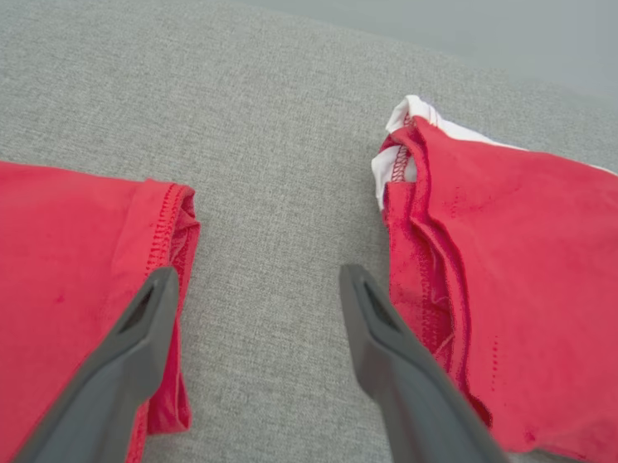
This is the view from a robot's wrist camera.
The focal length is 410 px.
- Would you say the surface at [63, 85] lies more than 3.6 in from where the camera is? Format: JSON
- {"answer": true}
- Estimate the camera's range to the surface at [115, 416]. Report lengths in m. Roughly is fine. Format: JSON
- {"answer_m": 0.06}
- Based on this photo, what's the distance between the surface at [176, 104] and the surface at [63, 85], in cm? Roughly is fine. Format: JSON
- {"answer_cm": 7}
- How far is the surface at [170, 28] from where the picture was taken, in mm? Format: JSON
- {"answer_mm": 271}
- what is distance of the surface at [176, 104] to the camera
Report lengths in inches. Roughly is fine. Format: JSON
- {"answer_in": 9}
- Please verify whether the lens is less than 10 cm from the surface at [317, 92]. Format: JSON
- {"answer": false}
